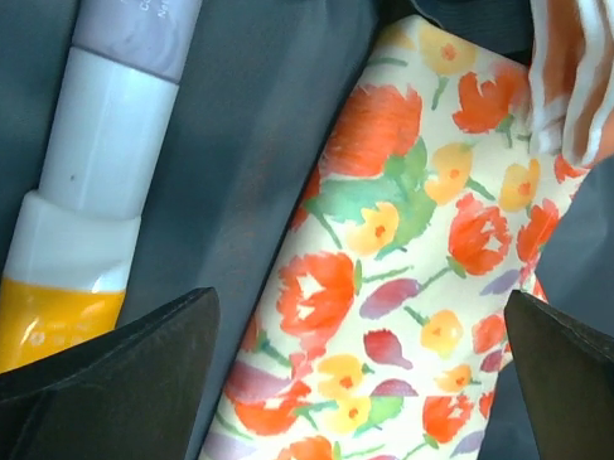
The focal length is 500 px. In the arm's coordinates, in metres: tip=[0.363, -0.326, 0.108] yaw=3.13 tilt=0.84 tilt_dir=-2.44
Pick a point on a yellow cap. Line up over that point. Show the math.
Yellow cap: pixel (52, 322)
Spot straight below the gripper: (263, 246)
Offset right in the picture ≈ -0.074 m
Offset up in the picture ≈ -0.009 m
Picture right, in the arm's axes = (cos(yaw), sin(yaw)) = (cos(3.13), sin(3.13)) = (-1.000, 0.012)
Picture up, in the arm's axes = (-sin(yaw), cos(yaw)) = (-0.012, -1.000)
Move = offset right * picture right + offset up * picture up = -0.074 * (-1.000, 0.012) + (-0.009) * (-0.012, -1.000) = (0.074, 0.008) m
Target = tip + move = (0.363, -0.326) + (0.074, 0.008) = (0.437, -0.318) m
Distance to move = sqrt(0.074^2 + 0.008^2) = 0.074 m
Lined up before the move (within 0.02 m)? 0.074 >= 0.02, so no
